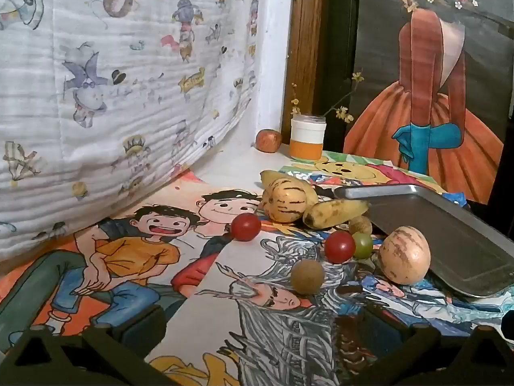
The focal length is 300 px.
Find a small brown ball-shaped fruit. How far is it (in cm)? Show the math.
Position in the image: (306, 279)
Edge pixels: (307, 259), (307, 295)
Size in pixels = 295 − 259 = 36 px
Physical size ≈ 2.8 cm
Distance = focal length × physical size / size in pixels = 300 × 2.8 / 36 = 23.3 cm
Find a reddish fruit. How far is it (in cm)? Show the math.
Position in the image: (245, 226)
Edge pixels: (230, 227), (260, 227)
Size in pixels = 260 − 230 = 30 px
Physical size ≈ 3.0 cm
Distance = focal length × physical size / size in pixels = 300 × 3.0 / 30 = 30.0 cm
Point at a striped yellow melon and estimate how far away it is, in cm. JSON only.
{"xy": [404, 253], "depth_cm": 23.2}
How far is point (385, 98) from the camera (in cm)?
83.6
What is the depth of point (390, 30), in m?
0.728
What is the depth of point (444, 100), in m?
0.777
